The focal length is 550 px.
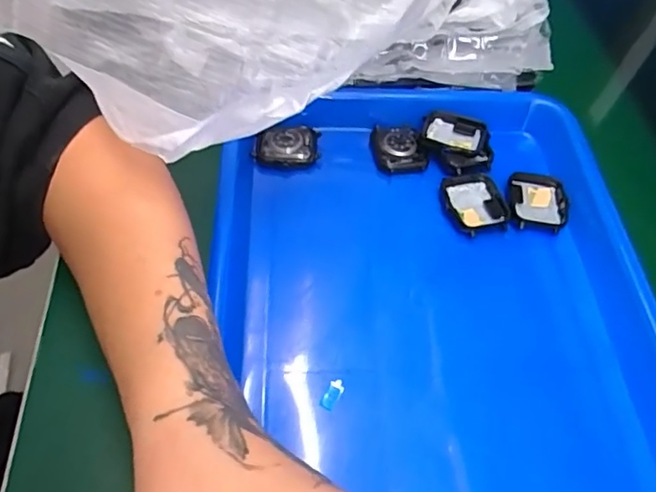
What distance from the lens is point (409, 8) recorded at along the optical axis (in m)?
0.373

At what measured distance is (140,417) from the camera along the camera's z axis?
0.169m

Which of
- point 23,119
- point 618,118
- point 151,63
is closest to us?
point 23,119

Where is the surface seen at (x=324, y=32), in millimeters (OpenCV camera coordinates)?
(-3, -146, 377)

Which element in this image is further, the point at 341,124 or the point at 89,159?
the point at 341,124

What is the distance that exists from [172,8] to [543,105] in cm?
26.9

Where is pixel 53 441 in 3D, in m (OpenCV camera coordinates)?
(-0.138, 0.098, 0.269)

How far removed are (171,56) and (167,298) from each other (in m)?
0.230

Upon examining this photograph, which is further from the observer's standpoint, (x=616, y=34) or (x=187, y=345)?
(x=616, y=34)

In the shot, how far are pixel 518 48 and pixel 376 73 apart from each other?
0.324 feet

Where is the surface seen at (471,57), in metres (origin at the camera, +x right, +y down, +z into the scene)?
(0.099, -0.130, 0.387)

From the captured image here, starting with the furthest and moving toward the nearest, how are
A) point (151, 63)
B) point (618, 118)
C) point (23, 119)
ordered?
point (618, 118) > point (151, 63) > point (23, 119)

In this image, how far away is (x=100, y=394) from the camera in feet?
0.895

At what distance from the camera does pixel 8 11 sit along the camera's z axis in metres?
0.375

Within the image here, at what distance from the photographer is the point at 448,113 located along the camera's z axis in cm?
40.6

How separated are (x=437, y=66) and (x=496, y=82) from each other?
2.09 inches

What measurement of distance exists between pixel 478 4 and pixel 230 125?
233 mm

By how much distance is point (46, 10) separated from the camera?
36.9cm

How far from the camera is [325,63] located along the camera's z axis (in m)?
0.389

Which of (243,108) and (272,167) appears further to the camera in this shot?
(272,167)

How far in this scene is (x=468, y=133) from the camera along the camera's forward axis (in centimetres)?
40.5

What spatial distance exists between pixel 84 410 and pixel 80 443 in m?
0.016

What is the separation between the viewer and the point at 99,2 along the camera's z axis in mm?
356
